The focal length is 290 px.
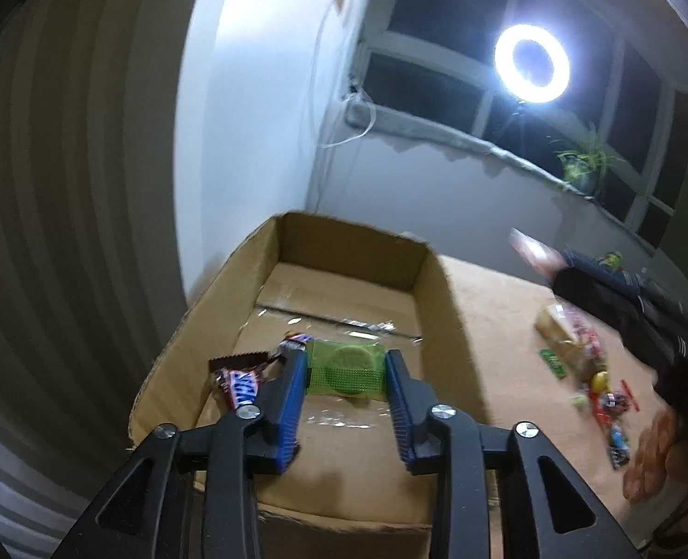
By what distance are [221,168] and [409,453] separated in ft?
0.744

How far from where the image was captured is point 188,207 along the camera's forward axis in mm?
158

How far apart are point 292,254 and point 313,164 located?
49.3 cm

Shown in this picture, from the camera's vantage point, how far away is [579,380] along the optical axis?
0.251m

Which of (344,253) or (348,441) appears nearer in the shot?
(348,441)

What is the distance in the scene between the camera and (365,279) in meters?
0.318

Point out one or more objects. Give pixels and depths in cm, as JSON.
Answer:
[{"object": "green packet", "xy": [345, 368], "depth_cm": 11.2}, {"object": "chocolate bar", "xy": [240, 384], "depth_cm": 15.8}, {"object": "cardboard box", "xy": [439, 301], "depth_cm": 23.9}]

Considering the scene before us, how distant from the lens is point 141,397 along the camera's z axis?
98 millimetres

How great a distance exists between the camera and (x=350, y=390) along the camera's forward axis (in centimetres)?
10.9

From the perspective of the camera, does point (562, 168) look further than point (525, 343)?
Yes

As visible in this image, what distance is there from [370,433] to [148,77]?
255 mm

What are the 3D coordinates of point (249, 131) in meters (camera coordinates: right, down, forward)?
(-0.091, -0.144, 0.241)

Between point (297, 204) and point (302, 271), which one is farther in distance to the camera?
point (297, 204)

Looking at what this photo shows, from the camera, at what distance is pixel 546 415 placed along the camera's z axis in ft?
0.668

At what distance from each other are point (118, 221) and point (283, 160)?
302 mm

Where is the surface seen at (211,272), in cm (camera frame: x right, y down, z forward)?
(-11.4, -0.7, 22.7)

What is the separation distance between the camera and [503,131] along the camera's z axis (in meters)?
0.714

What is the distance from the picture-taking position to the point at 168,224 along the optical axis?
0.482 feet
